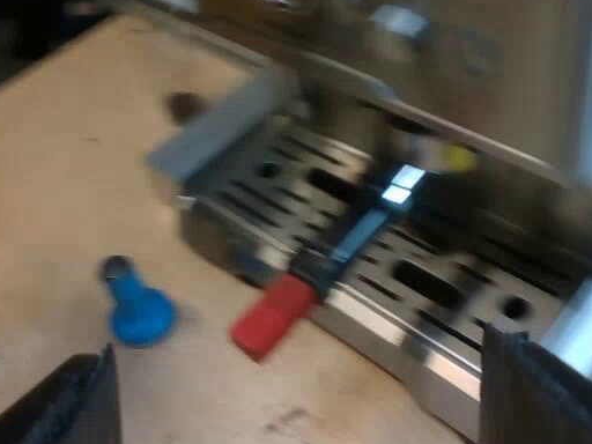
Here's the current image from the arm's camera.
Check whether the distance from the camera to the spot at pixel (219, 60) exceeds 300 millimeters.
Yes
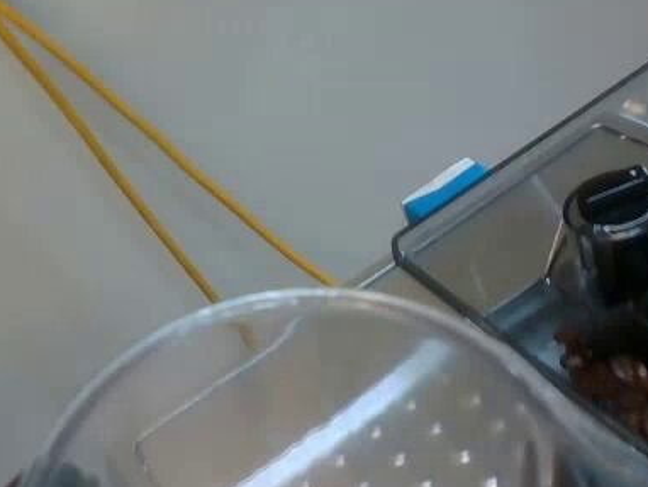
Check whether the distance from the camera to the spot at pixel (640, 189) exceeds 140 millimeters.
Yes
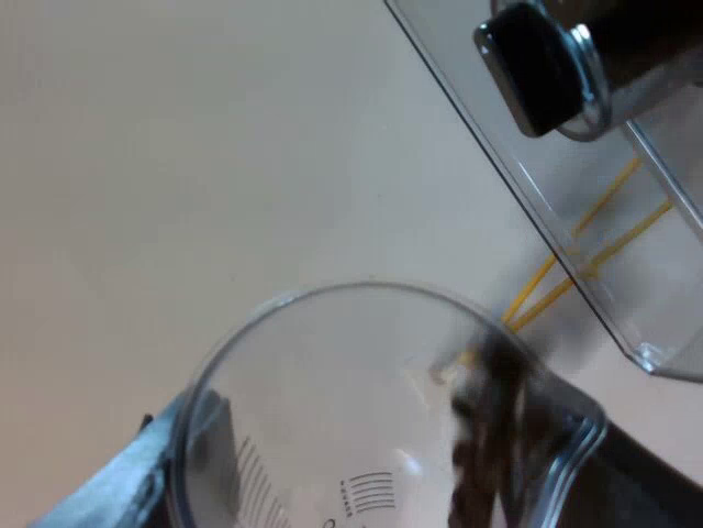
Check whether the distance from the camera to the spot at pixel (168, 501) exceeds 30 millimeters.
Yes
